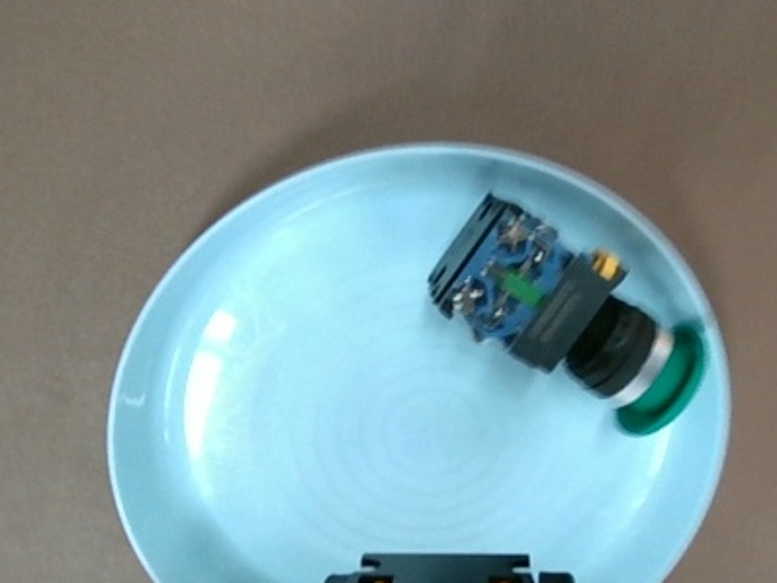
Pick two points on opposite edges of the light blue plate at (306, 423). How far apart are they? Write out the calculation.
Real size ≈ 18.0 cm
Edge pixels: (110, 410), (728, 380)
Size in pixels = √((728 − 110)² + (410 − 380)²) = 619 px
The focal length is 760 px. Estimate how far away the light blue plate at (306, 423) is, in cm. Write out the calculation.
Distance = focal length × real size ÷ size in pixels = 760 × 18.0 ÷ 619 = 22.1 cm
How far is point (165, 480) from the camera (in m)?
0.231
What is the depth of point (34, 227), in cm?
20.7
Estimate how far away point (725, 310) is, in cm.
24.9
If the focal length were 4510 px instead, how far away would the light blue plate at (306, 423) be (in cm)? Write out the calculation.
Distance = focal length × real size ÷ size in pixels = 4510 × 18.0 ÷ 619 = 131.1 cm
